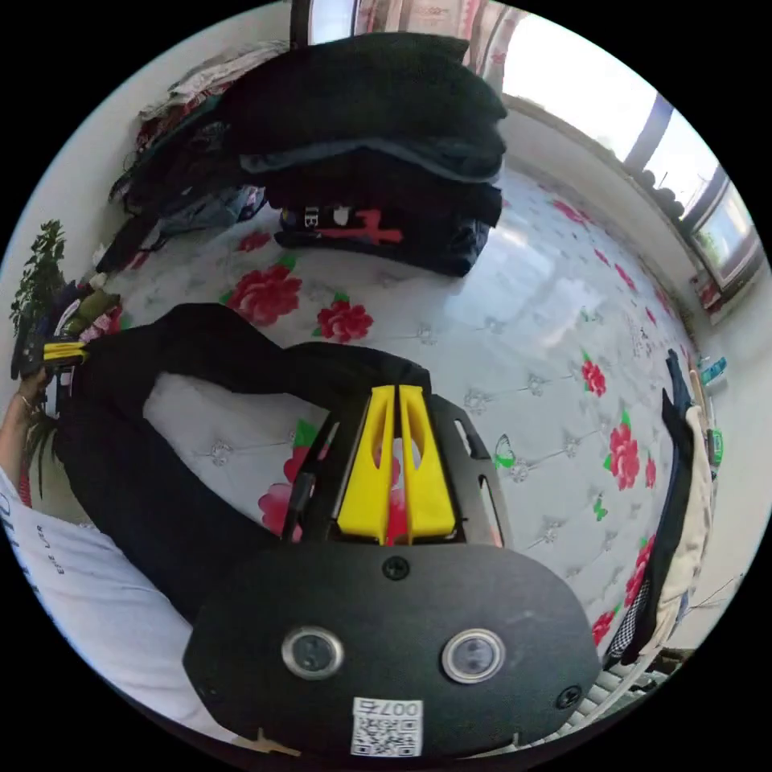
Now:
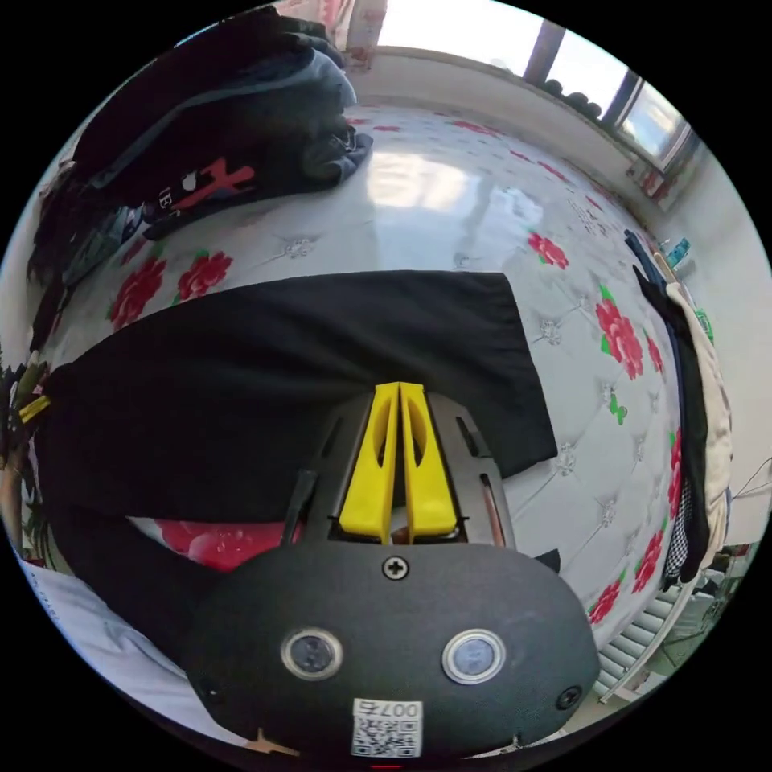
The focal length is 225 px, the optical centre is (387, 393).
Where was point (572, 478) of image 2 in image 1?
[551, 546]
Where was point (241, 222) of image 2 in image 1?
[379, 280]
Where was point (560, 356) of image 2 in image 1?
[571, 466]
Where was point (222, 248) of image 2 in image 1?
[362, 301]
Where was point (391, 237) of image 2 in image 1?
[492, 349]
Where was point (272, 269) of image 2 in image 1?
[406, 347]
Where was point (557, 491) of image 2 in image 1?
[539, 551]
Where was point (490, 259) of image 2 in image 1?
[551, 383]
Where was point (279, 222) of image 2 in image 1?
[412, 298]
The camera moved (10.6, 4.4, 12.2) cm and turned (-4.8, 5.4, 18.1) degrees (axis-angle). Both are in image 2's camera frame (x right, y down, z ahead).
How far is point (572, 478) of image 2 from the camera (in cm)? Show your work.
Match in image 1: (551, 546)
Lens distortion: too large to triangulate
Depth ≈ 18.9 cm
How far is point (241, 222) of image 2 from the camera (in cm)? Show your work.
Match in image 1: (379, 280)
Lens distortion: too large to triangulate
Depth ≈ 24.7 cm
